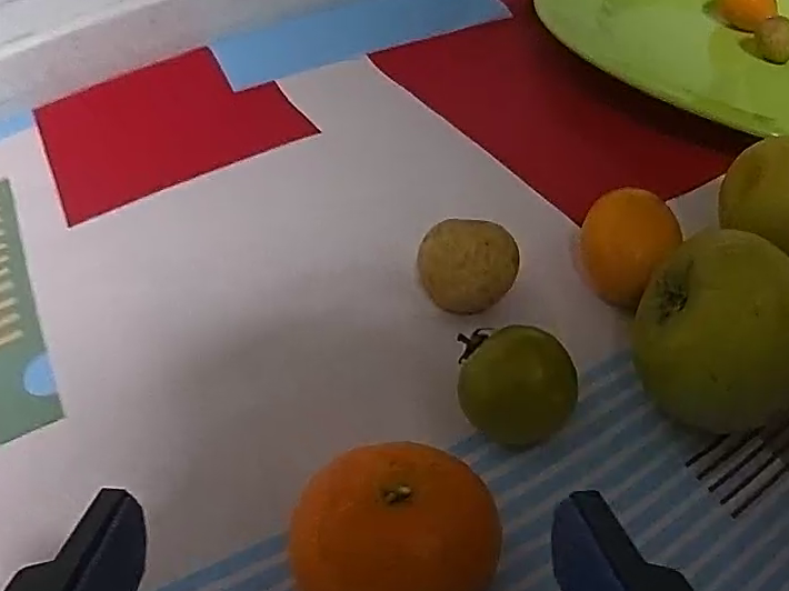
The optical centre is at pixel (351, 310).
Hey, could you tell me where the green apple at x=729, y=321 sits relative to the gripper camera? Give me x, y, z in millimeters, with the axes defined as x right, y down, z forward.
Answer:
(84, 0, 134)
